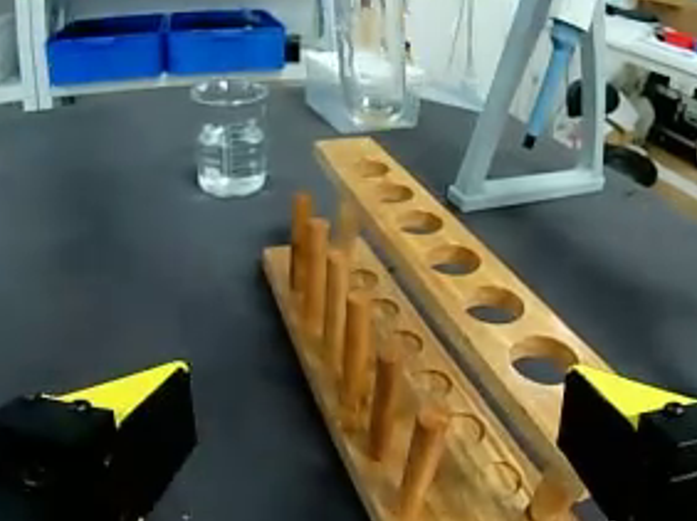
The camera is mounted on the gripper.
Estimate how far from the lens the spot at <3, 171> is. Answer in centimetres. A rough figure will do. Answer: Around 44 cm
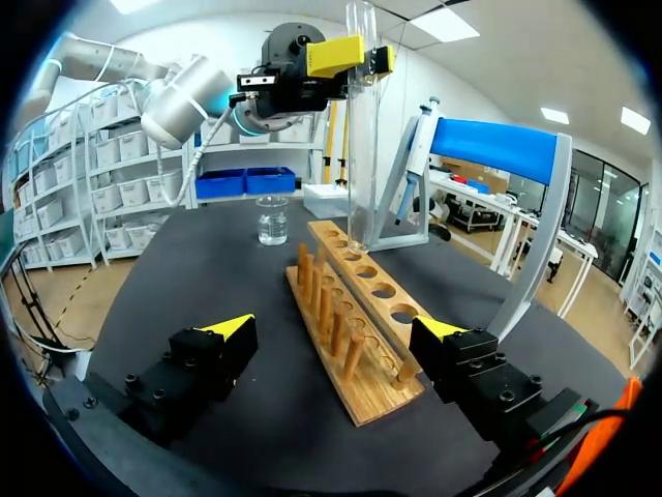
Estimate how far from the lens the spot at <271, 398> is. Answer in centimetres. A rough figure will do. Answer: Around 15 cm
